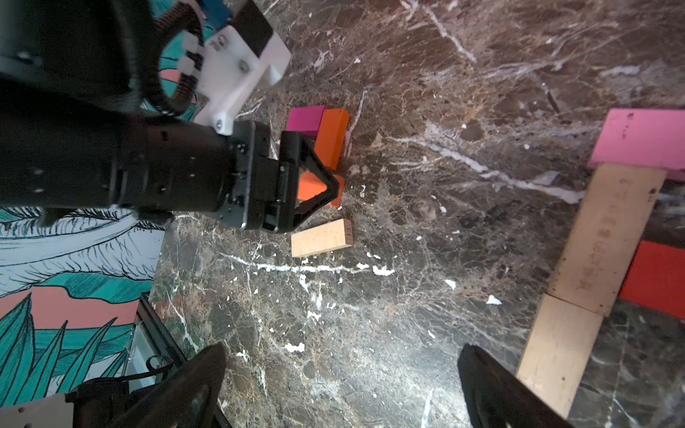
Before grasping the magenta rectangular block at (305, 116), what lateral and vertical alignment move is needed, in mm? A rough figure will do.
Left: 43 mm, then up: 62 mm.
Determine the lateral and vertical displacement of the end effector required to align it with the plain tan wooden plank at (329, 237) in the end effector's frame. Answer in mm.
Left: 12 mm, then down: 35 mm.
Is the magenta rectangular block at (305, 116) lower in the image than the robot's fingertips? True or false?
False.
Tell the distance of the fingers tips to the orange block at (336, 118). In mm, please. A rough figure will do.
226 mm.
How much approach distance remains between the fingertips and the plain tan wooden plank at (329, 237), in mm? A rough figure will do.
148 mm.
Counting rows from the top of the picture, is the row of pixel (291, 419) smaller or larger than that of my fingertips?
Larger.
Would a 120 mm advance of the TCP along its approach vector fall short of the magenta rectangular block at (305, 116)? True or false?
True.
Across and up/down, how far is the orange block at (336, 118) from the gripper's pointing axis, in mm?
Left: 5 mm, then up: 64 mm.
